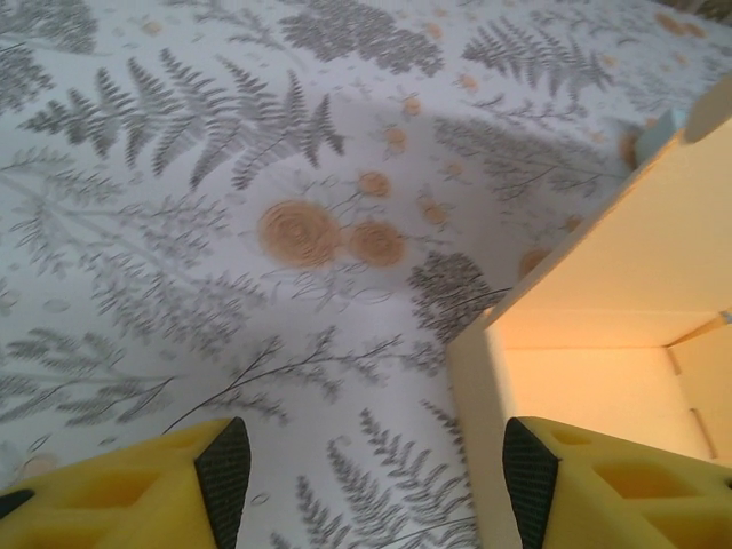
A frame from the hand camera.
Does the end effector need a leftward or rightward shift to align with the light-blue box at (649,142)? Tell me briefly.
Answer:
The light-blue box at (649,142) lies to the gripper's right.
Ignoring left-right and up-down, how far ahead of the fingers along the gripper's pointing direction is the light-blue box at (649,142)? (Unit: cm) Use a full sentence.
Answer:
The forward distance from the fingertips along the gripper's axis to the light-blue box at (649,142) is 27.7 cm.
